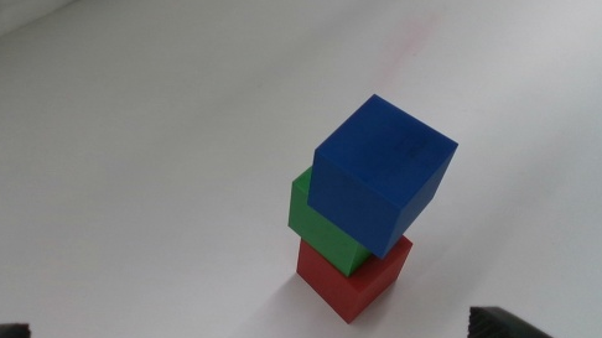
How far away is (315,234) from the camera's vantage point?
0.966ft

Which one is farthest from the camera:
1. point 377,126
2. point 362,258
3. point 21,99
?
point 21,99

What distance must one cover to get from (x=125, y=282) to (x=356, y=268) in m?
0.156

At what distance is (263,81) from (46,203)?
192 millimetres

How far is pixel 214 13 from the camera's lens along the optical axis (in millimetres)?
504

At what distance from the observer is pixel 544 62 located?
0.475 meters

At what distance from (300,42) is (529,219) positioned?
230 mm

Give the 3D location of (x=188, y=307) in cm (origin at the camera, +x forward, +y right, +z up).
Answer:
(35.6, -7.1, -8.8)

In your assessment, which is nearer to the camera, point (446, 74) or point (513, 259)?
point (513, 259)

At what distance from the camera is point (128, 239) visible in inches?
14.94

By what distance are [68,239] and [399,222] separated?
24.2cm

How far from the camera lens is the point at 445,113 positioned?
44.4 cm

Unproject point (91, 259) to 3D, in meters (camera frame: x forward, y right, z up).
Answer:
(0.371, -0.141, -0.061)

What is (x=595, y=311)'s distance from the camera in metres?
0.366

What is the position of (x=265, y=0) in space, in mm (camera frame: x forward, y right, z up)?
(513, -33, 155)

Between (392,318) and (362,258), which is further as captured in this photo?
(392,318)

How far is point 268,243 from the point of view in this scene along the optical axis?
1.248ft

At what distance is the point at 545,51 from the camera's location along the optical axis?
0.481 m

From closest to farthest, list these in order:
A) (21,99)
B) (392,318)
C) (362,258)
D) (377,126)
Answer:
(377,126)
(362,258)
(392,318)
(21,99)

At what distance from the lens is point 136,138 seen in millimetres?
427

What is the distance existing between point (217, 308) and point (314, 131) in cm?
15.4

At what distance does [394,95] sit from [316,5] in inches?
4.82

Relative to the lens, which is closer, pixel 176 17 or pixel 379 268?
pixel 379 268
